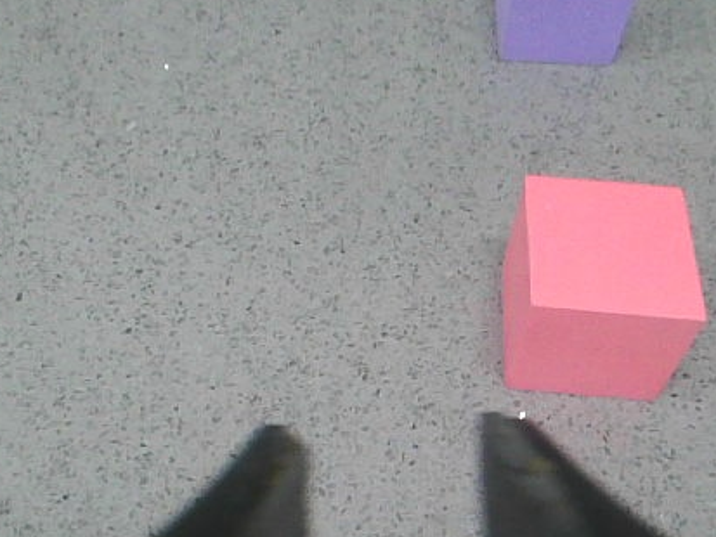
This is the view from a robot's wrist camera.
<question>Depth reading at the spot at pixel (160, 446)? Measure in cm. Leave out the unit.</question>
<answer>31.8</answer>
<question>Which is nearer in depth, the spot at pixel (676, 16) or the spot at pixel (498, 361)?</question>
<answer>spot at pixel (498, 361)</answer>
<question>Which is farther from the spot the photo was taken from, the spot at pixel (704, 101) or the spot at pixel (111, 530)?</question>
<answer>spot at pixel (704, 101)</answer>
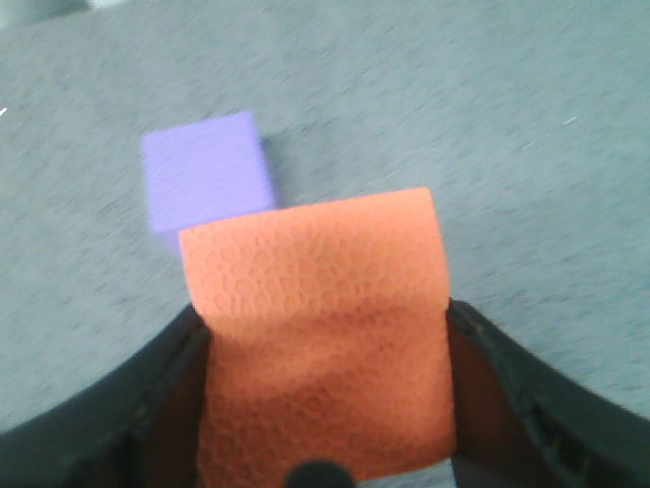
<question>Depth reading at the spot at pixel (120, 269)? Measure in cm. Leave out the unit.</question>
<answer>30.5</answer>
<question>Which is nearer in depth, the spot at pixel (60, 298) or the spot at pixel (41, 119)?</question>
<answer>spot at pixel (60, 298)</answer>
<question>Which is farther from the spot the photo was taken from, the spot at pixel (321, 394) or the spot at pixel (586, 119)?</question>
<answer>spot at pixel (586, 119)</answer>
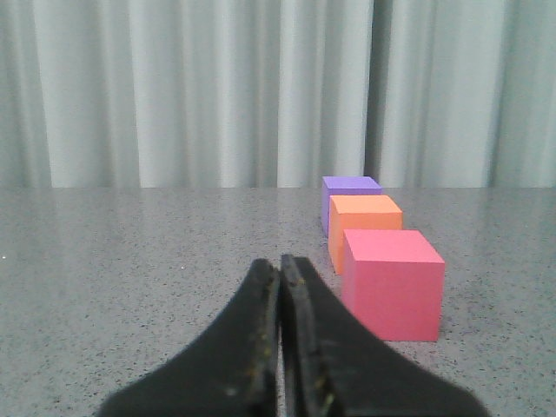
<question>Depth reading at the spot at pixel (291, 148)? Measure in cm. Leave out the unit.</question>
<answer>70.6</answer>
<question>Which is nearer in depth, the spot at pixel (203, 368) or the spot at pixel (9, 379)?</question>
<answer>spot at pixel (203, 368)</answer>
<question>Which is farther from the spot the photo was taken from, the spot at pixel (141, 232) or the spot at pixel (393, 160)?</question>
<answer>spot at pixel (393, 160)</answer>
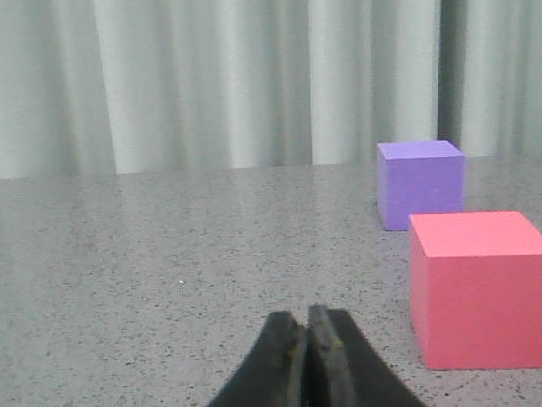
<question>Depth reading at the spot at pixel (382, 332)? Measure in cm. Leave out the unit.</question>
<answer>33.0</answer>
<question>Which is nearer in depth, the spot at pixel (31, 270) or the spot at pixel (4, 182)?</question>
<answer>spot at pixel (31, 270)</answer>
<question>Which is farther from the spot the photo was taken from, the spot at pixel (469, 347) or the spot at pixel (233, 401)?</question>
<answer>spot at pixel (469, 347)</answer>
